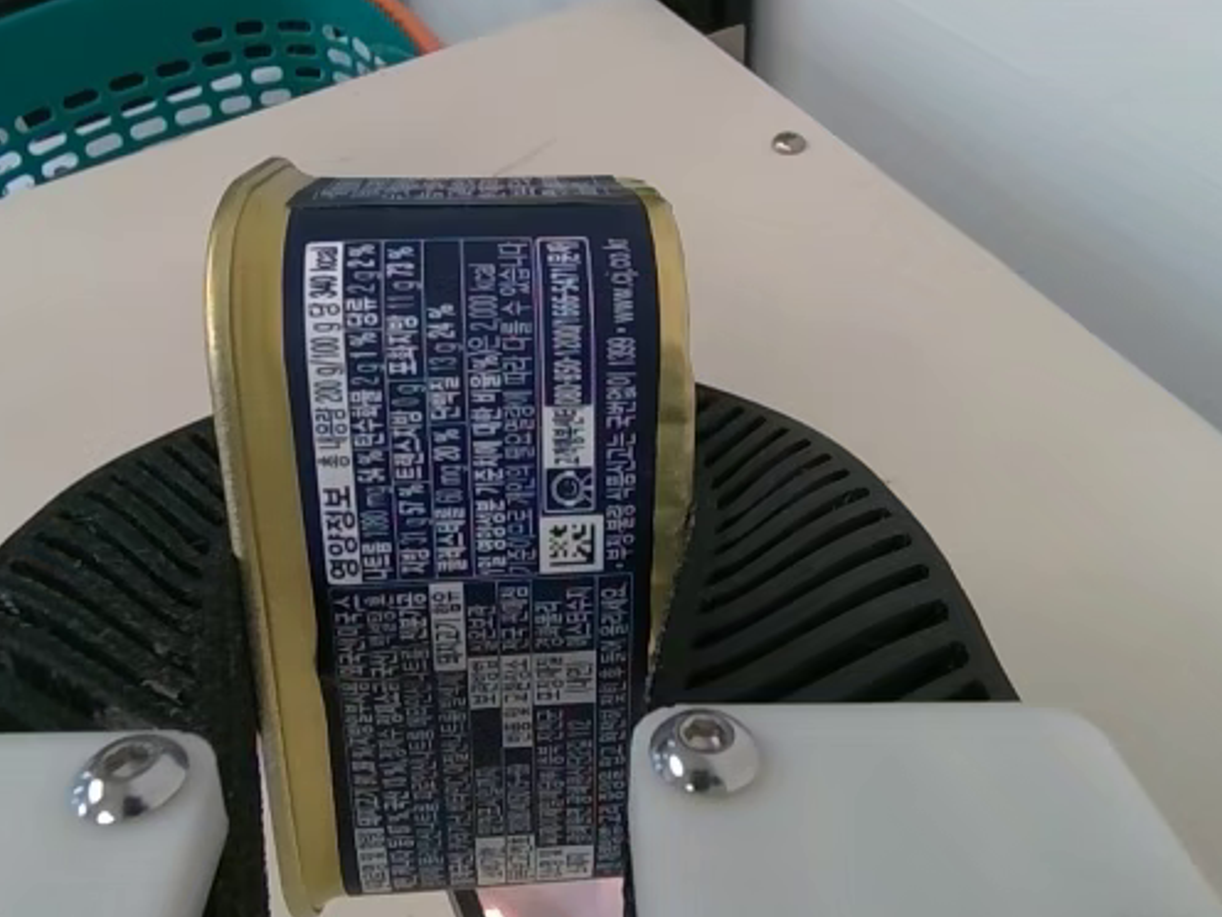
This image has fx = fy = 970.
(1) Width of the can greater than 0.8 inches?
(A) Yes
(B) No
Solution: (A) Yes
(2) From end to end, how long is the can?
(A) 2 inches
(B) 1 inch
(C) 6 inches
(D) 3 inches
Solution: (D) 3 inches
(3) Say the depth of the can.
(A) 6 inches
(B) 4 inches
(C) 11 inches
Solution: (B) 4 inches
